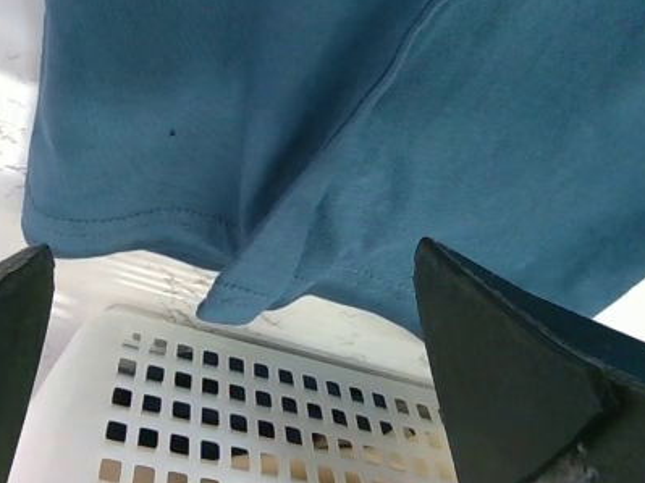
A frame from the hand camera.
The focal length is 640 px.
**How much do the fingers need to go left or right to get in line with the perforated white basket located at [175, 441]?**
1.9 cm to the left

**From the tips of the fingers, how far forward along the approach axis is the blue cloth located at [359, 21]?**
4.9 cm

**Is the gripper to the left of the blue cloth located at [359, 21] in the image? Write 1 for yes and 0 for no.**
1

